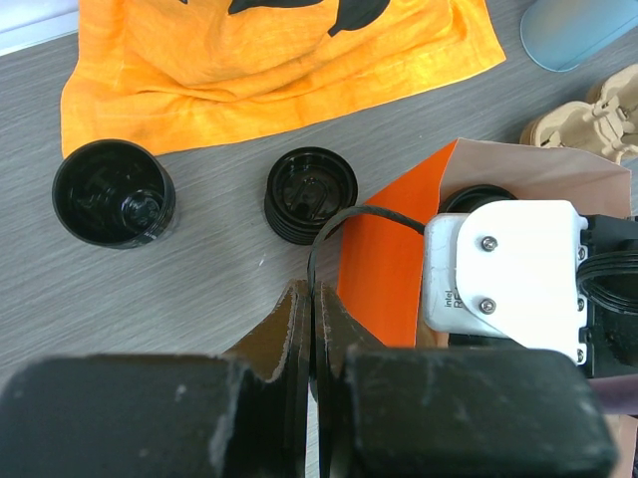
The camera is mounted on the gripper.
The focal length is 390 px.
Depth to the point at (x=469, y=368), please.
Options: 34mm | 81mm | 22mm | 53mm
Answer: 34mm
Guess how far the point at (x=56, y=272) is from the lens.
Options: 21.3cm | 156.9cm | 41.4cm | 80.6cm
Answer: 41.4cm
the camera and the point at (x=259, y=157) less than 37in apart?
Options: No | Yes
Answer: Yes
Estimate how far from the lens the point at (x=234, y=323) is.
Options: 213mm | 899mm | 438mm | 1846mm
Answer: 438mm
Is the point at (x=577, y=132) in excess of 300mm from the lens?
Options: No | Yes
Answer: Yes
